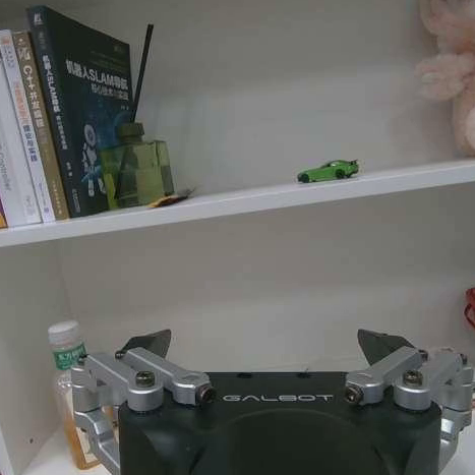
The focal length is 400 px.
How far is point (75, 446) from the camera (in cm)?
55.2
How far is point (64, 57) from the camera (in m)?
0.509
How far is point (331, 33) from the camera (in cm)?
64.0
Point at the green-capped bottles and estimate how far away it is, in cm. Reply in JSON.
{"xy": [68, 354], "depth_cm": 54.1}
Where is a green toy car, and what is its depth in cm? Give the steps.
Location: (330, 172)
Endpoints: (297, 175), (359, 167)
Span in pixels = sqrt((359 - 297)^2 + (175 - 167)^2) = 63 px
Physical span ≈ 8.2 cm
Distance from the camera = focal length * physical span / span in pixels = 400 * 8.2 / 63 = 52.1 cm
